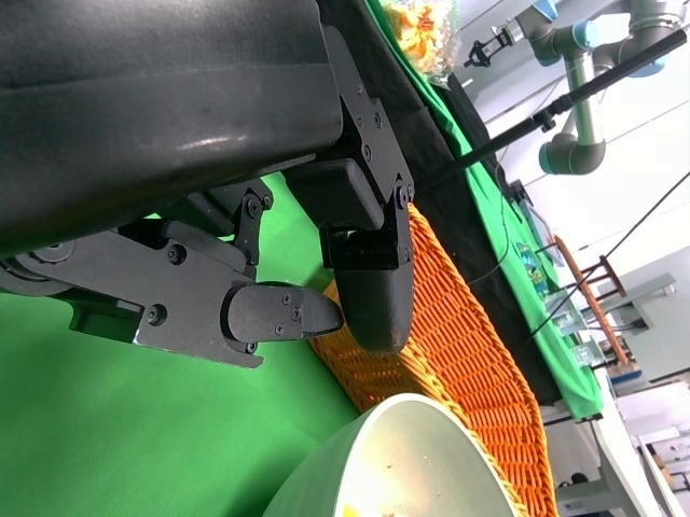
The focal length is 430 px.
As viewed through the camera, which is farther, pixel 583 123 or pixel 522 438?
pixel 583 123

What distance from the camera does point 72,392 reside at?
0.183 meters

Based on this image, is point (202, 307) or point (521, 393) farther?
point (521, 393)

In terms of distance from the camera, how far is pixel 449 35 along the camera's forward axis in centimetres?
77.8

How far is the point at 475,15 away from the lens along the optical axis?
1447 mm

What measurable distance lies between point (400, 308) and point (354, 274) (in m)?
0.022

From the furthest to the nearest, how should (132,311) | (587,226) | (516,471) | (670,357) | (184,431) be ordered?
1. (587,226)
2. (670,357)
3. (516,471)
4. (184,431)
5. (132,311)

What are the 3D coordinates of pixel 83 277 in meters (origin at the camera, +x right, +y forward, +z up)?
(-0.053, 0.083, -0.003)

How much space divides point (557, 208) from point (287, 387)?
5.433 ft

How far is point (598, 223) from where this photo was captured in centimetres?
166.6

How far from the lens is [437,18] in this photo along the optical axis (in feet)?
2.465

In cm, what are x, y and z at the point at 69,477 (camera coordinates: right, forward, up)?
(-11.5, 16.8, -8.8)

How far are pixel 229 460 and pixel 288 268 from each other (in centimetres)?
16.0

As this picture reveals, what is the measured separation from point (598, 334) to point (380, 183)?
1.275 m

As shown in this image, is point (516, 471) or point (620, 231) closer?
point (516, 471)

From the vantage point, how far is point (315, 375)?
321mm

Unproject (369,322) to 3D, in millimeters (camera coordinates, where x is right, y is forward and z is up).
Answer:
(6, 158, -24)

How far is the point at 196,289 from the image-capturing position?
109 mm

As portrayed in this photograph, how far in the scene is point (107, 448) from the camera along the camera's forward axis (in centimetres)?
18.4

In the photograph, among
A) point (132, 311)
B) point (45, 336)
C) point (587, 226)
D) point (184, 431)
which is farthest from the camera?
point (587, 226)

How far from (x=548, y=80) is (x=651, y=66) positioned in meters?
0.321

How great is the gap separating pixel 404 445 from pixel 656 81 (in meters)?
1.749

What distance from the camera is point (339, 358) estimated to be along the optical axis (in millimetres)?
322
